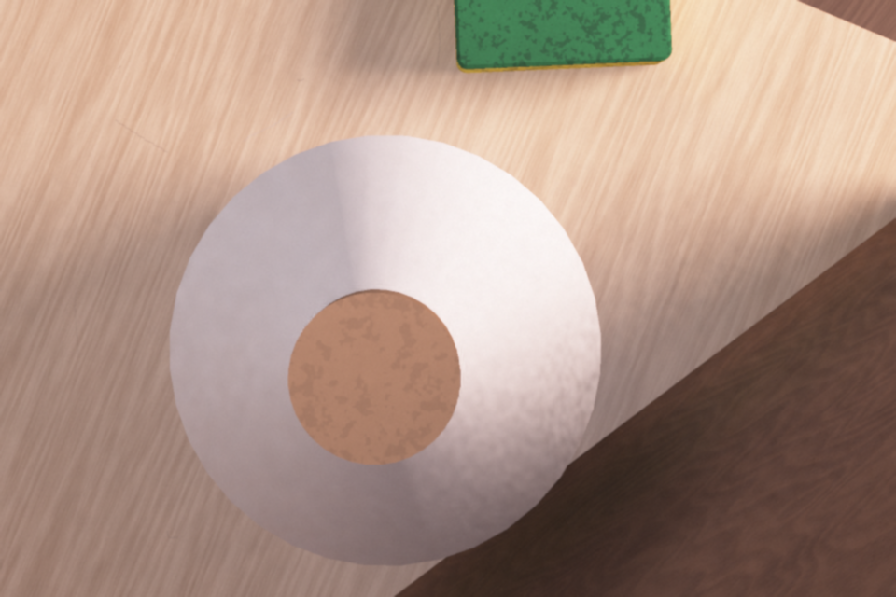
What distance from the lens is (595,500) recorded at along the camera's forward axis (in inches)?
26.00

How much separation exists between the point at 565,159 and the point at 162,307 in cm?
12.6

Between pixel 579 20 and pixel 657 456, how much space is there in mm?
140

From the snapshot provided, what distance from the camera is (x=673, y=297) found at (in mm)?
761

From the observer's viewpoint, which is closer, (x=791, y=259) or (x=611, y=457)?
(x=611, y=457)

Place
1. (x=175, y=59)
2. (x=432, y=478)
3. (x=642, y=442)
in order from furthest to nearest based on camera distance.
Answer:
(x=175, y=59) → (x=642, y=442) → (x=432, y=478)

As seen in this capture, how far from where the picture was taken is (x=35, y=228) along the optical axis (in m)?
0.761

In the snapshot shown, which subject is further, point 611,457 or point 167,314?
point 167,314

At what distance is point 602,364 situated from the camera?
2.501ft

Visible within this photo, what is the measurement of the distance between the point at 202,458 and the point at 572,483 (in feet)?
0.687

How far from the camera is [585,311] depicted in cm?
52.4

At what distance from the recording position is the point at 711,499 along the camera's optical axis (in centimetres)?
54.7

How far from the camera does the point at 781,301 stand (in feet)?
2.498

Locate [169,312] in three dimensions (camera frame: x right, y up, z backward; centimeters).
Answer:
(-8.2, -0.4, -76.2)

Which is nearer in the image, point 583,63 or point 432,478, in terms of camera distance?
point 432,478

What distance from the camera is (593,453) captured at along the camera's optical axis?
74.7cm

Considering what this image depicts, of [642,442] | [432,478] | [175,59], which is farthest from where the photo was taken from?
[175,59]

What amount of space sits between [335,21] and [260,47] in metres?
0.023

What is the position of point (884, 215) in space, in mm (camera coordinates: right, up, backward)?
(128, 24, -761)

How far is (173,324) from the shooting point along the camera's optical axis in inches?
20.79

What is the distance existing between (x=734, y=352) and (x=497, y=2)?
0.119m

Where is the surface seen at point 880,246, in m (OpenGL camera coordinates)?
(0.121, 0.014, -0.725)

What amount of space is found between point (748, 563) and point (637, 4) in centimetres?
29.6
